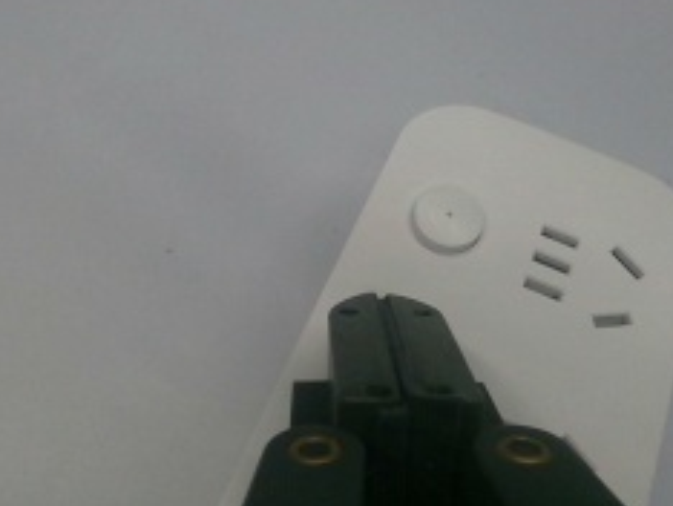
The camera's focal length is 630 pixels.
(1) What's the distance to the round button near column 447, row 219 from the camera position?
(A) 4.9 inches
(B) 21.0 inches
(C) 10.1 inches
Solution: A
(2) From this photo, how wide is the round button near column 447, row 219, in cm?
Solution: 1.5 centimetres
